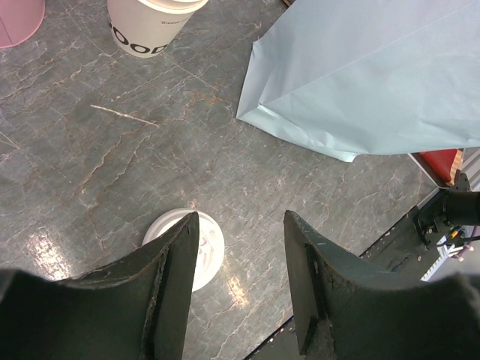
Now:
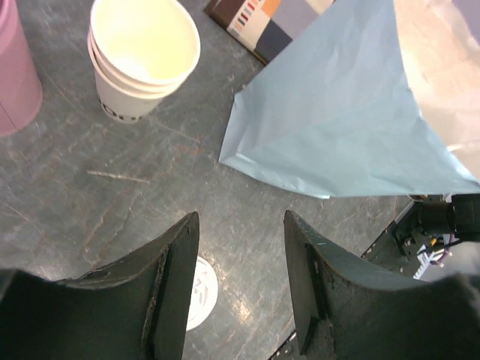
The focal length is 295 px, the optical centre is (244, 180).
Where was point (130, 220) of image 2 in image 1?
[134, 165]
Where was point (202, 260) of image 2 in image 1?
[209, 218]
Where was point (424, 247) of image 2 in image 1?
[444, 238]
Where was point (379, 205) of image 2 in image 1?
[403, 187]
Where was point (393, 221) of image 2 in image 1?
[415, 206]
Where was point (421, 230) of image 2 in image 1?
[444, 219]
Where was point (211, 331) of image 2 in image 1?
[213, 298]
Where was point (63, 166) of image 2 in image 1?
[63, 95]
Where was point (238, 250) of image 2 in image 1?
[250, 214]
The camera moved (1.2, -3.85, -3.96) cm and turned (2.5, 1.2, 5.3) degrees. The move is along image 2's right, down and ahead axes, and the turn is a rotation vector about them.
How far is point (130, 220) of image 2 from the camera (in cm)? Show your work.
Same point in image 1: (134, 165)
Lens distortion: small
With the camera's turn undone = (134, 165) rotated by (-2.5, -1.2, -5.3) degrees = (127, 188)
Disparity in y = 188 - 220 = -32 px
Pixels from centre = 188 - 180 = 8 px
Depth = (focal length × move down - pixels from centre × move ahead) / disparity = (295 × (-3.85) - 8 × (-3.96)) / (-32) = (-1135.75 - (-31.68)) / (-32) = -1104.07 / (-32) = 34.5 cm
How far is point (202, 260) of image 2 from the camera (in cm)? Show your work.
Same point in image 1: (209, 218)
Lens distortion: small
With the camera's turn undone = (209, 218) rotated by (-2.5, -1.2, -5.3) degrees = (207, 235)
Disparity in y = 235 - 260 = -25 px
Pixels from centre = 235 - 180 = 55 px
Depth = (focal length × move down - pixels from centre × move ahead) / disparity = (295 × (-3.85) - 55 × (-3.96)) / (-25) = (-1135.75 - (-217.8)) / (-25) = -917.95 / (-25) = 36.7 cm
